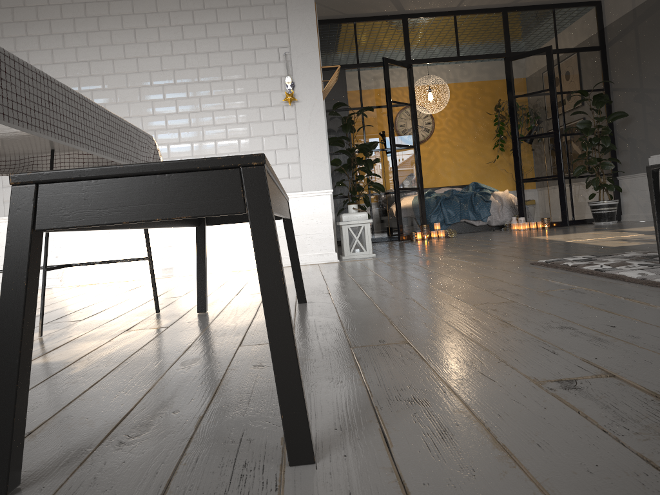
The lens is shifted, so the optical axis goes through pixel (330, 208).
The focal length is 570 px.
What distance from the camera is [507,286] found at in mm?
2425

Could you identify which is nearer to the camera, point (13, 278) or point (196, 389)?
point (13, 278)

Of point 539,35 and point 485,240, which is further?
point 539,35

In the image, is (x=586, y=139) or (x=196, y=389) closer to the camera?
(x=196, y=389)

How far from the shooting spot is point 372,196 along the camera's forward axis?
7.52 meters

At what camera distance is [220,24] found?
4666mm

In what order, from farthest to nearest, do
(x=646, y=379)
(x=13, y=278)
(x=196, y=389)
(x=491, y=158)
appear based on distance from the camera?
1. (x=491, y=158)
2. (x=196, y=389)
3. (x=646, y=379)
4. (x=13, y=278)

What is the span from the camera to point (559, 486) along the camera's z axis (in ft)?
2.25

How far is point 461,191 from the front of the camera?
8461 millimetres

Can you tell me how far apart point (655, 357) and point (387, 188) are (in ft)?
20.9

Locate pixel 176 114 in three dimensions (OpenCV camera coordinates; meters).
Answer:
(-1.25, -0.77, 4.64)

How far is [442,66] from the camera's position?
33.8 ft

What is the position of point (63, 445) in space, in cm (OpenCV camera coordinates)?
(-46, 41, 97)

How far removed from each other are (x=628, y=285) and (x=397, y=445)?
5.41ft

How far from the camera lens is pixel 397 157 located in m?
7.16

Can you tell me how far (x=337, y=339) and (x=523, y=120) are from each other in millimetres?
6593

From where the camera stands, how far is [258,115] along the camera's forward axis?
15.3ft

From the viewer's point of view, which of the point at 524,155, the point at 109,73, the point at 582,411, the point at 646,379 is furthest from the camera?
the point at 524,155

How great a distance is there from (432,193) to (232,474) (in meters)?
7.87

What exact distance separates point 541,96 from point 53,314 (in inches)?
253

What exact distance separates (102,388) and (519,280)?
6.11 feet

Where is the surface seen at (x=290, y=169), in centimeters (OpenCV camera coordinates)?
(-32, -32, 467)

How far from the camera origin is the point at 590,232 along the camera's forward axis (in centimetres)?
563
